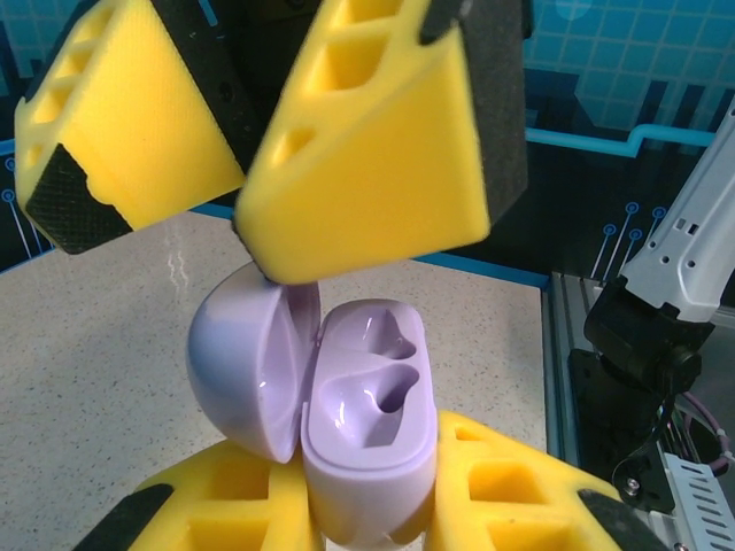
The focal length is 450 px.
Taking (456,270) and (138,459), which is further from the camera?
(456,270)

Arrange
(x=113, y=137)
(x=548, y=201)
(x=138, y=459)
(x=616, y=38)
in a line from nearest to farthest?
(x=113, y=137)
(x=138, y=459)
(x=616, y=38)
(x=548, y=201)

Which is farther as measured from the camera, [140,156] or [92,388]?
[92,388]

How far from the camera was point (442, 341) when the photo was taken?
1.787 feet

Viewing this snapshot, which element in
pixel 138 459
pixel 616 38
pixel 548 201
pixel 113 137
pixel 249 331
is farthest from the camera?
pixel 548 201

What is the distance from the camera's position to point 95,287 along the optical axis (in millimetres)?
585

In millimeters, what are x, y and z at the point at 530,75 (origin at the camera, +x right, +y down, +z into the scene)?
(226, -278, 617)

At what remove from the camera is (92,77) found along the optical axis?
0.094m

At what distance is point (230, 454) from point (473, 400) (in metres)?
0.429

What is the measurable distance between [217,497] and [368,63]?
0.222 ft

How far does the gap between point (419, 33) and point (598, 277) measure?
0.745 metres

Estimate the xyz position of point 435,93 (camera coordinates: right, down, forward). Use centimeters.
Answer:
(0.9, -2.3, 5.7)

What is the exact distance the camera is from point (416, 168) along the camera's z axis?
0.207ft

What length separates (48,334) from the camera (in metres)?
0.497

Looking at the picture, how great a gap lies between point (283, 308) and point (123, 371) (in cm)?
46.5

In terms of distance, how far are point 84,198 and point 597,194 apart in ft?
2.288

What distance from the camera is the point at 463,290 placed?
651 millimetres

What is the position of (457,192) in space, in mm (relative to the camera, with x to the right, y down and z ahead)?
(14, -12, 68)

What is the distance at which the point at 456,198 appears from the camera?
2.69 inches

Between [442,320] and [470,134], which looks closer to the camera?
[470,134]

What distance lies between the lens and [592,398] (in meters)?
0.440

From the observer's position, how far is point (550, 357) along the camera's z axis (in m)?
0.538
